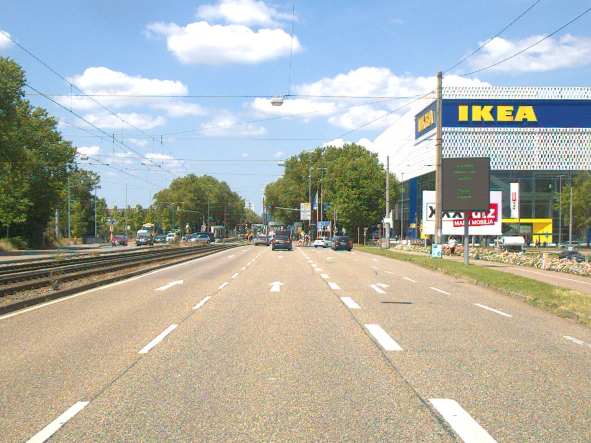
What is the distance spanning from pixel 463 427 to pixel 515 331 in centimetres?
676

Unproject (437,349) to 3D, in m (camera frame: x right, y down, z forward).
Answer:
(1.88, 1.62, 10.33)

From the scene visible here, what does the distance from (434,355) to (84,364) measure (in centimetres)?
428

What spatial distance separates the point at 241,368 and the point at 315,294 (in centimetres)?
1090

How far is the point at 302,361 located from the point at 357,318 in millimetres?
4812

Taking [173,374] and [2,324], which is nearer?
[173,374]

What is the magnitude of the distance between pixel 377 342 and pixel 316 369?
229cm

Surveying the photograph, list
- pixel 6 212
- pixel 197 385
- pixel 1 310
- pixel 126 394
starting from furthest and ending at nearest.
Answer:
pixel 6 212 → pixel 1 310 → pixel 197 385 → pixel 126 394

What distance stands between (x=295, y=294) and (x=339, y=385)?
11.7m

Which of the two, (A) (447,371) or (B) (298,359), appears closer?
(A) (447,371)

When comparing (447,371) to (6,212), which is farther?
(6,212)

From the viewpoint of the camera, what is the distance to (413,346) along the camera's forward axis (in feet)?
35.0

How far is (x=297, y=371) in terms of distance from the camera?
8.63m

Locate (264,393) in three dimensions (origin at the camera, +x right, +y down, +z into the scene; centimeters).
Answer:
(-29, 157, 747)

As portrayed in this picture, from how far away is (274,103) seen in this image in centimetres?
4265

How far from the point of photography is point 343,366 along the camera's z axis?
906 centimetres

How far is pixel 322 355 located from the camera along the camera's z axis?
387 inches

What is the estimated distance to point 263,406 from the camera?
6.85m

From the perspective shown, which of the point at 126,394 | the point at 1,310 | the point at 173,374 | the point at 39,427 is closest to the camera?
the point at 39,427

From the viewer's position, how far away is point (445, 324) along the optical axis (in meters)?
13.4

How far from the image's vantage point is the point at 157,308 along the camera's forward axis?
1586 cm

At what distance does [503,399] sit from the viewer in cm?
725

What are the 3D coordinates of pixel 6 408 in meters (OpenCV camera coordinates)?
(-2.50, 1.55, 6.81)
